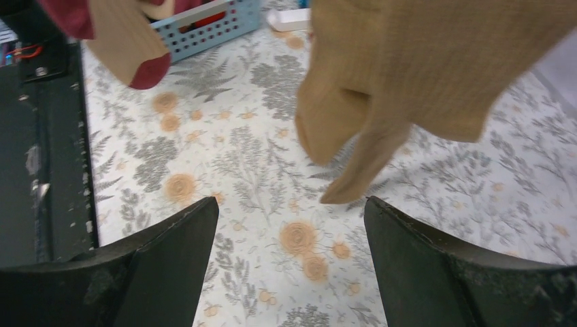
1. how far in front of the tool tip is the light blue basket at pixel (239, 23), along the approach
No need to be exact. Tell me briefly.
Approximately 414 mm.
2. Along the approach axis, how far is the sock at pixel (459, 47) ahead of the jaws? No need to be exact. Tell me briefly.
Looks like 46 mm.
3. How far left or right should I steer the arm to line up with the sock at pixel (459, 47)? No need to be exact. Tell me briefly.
It comes to 78 mm to the right.
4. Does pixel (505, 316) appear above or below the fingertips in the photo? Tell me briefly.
Pixel (505, 316) appears below the fingertips in the photo.
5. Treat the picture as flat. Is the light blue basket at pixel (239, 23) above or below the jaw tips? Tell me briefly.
In the picture, the light blue basket at pixel (239, 23) is above the jaw tips.
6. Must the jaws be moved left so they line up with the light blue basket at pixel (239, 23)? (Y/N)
Y
